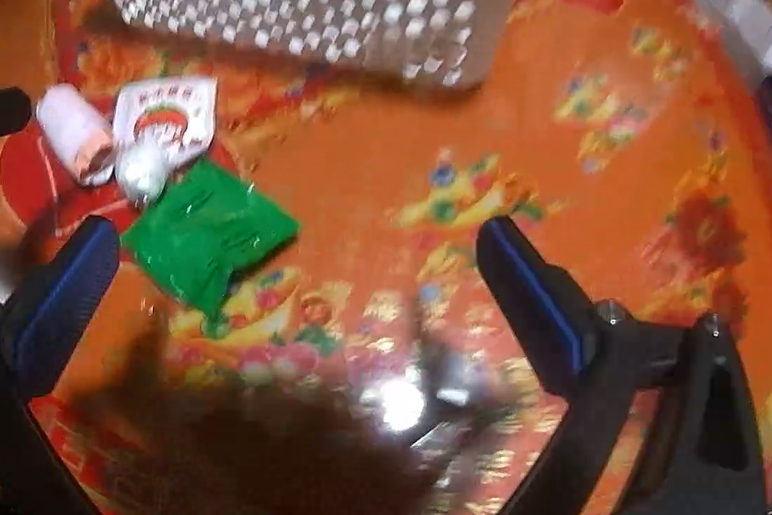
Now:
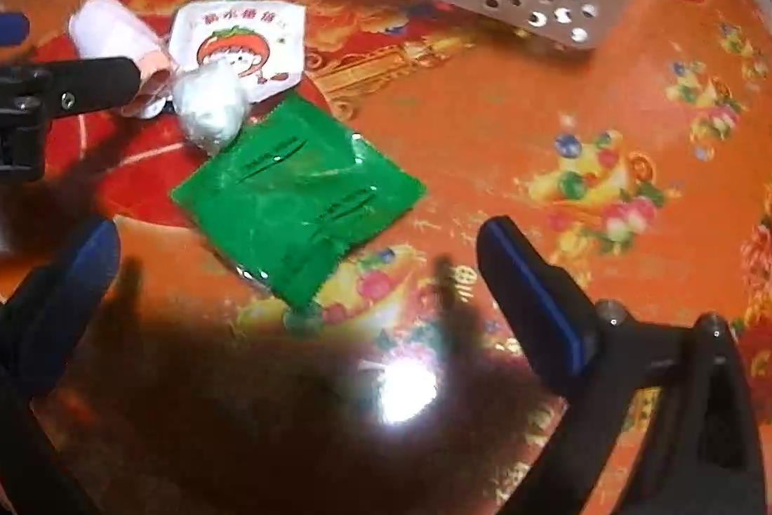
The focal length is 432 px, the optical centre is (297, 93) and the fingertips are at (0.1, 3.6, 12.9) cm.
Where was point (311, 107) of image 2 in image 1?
[218, 166]
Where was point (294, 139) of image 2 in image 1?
[204, 192]
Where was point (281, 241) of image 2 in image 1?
[190, 268]
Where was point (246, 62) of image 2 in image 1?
[170, 133]
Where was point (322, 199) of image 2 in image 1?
[219, 236]
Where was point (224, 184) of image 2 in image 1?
[154, 229]
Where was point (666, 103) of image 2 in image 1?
[555, 122]
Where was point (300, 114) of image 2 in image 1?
[210, 172]
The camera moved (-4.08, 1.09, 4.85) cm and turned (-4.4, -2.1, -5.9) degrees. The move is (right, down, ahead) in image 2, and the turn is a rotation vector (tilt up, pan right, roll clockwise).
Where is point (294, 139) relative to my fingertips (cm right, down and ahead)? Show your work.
Same point in image 1: (204, 192)
Lens distortion: small
With the camera's turn undone = (204, 192) rotated by (4.4, 2.1, 5.9) degrees = (214, 148)
Parallax in x = 214 - 294 = -80 px
Pixels from centre = 214 - 297 = -83 px
Depth = (focal length * move right - pixels from centre * move ahead) / parallax = (432 * (-4.08) - (-83) * 4.85) / (-80) = (-1762.56 - (-402.55)) / (-80) = -1360.01 / (-80) = 17.0 cm
Right of the camera = (x - centre x) * depth / focal length = (294 - 297) * 17.0 / 432 = -0.1 cm
Down from the camera = (y - centre y) * depth / focal length = (139 - 93) * 17.0 / 432 = 1.8 cm
From the fingertips = (right, down, depth) - fingertips = (-0.1, 1.8, 17.0) - (0.1, 3.6, 12.9) = (-0.2, -1.8, 4.1) cm
Would closing now pinch that exact spot? no
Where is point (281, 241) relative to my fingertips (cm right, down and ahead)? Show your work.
Same point in image 1: (190, 268)
Lens distortion: too large to triangulate
Depth: about 12.7 cm
Right of the camera: about -0.5 cm
Down from the camera: about 4.5 cm
From the fingertips = (right, down, depth) - fingertips = (-0.5, 4.5, 12.7) - (0.1, 3.6, 12.9) = (-0.6, 0.9, -0.2) cm
Would closing now pinch that exact spot? yes
